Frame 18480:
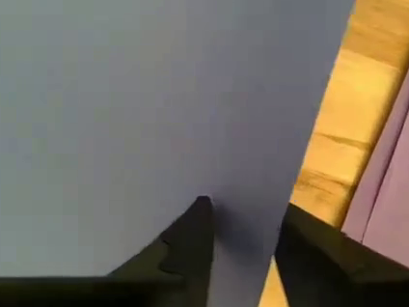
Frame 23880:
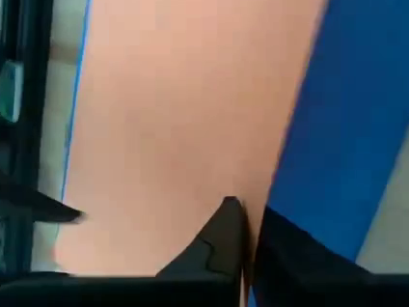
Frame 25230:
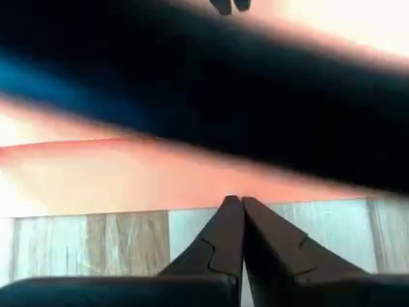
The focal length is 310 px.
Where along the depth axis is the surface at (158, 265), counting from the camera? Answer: 102 mm
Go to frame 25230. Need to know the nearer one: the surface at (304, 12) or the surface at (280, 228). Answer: The surface at (280, 228)
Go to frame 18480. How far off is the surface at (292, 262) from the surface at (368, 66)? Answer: 105 mm
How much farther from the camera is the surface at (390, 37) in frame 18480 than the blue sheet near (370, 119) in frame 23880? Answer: 27 mm
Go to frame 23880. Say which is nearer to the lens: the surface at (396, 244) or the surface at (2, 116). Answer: The surface at (396, 244)
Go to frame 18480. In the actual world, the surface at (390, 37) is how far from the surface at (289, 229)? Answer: 111 mm
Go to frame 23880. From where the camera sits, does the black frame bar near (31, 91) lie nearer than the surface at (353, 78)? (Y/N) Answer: N
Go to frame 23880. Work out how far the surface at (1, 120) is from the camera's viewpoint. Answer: 309 mm
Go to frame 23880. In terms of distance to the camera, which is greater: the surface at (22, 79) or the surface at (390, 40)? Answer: The surface at (22, 79)
